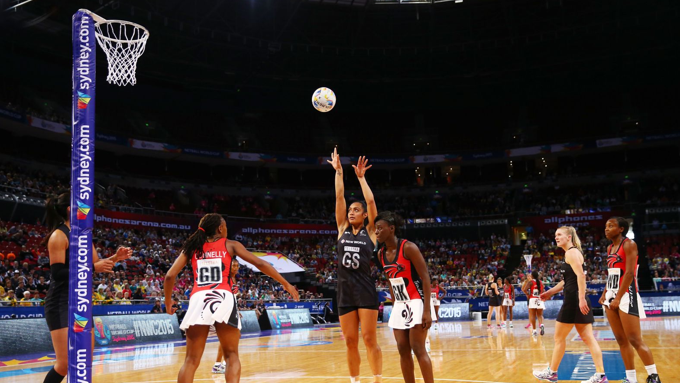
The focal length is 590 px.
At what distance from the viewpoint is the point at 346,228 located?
25.4ft

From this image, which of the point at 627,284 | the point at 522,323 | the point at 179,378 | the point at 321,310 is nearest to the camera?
the point at 179,378

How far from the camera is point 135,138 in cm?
4005

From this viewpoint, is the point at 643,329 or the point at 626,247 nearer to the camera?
the point at 626,247

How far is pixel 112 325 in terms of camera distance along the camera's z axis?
63.9 feet

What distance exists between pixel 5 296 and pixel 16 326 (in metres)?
3.20

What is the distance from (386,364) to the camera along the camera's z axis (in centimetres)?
1198

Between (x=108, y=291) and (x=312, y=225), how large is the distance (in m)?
23.6

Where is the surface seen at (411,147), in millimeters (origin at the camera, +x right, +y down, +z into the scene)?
(6074, -3743, 50067)

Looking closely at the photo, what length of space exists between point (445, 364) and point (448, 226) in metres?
36.6

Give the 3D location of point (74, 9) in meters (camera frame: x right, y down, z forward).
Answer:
(-14.45, -9.87, 32.07)

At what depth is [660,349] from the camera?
43.5ft

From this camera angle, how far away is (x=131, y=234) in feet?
111

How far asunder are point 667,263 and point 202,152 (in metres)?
31.7

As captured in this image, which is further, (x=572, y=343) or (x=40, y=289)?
(x=40, y=289)

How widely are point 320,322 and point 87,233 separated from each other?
27.7 metres

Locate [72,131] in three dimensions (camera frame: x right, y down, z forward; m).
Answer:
(-2.62, -0.59, 5.77)

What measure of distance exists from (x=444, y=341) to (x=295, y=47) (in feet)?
89.4

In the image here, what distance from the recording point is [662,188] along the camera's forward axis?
145 ft

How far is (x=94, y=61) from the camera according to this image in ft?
19.7

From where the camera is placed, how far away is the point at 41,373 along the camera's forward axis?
11558 millimetres

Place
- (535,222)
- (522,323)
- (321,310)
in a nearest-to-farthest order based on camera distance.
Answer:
1. (522,323)
2. (321,310)
3. (535,222)
